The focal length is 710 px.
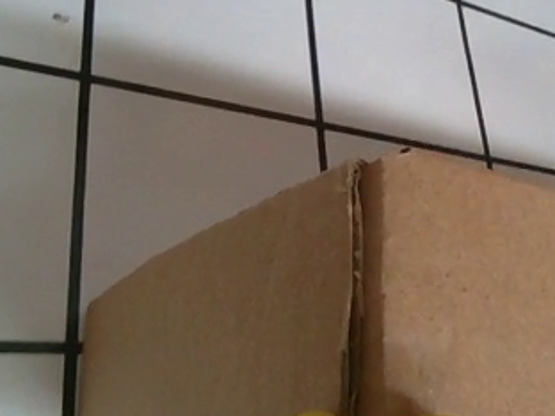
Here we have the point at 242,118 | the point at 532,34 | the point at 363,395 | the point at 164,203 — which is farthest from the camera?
the point at 532,34

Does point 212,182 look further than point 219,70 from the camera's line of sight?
No

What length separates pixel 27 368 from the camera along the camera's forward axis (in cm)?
22.5

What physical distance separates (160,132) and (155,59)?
32 mm

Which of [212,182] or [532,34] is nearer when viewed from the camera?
[212,182]

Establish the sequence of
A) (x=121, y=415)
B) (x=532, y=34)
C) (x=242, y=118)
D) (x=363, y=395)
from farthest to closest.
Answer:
(x=532, y=34), (x=242, y=118), (x=121, y=415), (x=363, y=395)

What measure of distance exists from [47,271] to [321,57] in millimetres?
158

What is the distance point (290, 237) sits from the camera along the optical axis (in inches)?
4.49

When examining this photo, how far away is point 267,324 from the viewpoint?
0.118 meters

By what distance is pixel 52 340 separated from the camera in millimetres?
231

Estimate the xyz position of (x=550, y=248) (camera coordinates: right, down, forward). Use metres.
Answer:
(0.045, 0.007, 0.111)

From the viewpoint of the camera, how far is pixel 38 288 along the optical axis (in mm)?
235

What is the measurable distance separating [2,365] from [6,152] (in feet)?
0.233

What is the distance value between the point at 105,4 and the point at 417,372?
23.3 centimetres

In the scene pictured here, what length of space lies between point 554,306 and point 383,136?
22.2cm

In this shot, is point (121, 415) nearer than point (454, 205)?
No

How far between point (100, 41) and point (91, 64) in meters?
0.011

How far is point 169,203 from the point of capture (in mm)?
266

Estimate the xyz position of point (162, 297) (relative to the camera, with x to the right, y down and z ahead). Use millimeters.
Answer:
(-26, 21, 169)

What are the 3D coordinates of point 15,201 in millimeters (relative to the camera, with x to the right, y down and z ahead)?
(-85, -2, 242)

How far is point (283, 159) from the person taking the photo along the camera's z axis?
296 mm

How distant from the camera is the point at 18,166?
0.247 metres

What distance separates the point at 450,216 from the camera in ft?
0.335
